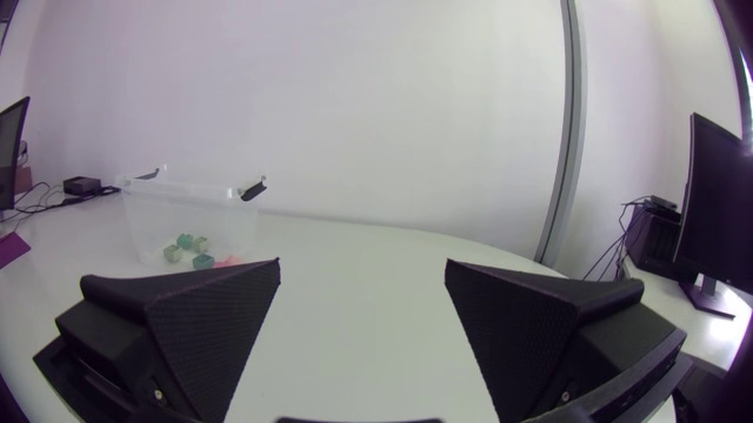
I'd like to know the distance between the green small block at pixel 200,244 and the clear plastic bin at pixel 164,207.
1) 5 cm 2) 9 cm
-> 2
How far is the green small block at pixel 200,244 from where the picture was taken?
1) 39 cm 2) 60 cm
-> 1
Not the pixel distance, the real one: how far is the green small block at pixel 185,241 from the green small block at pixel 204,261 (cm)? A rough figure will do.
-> 5 cm
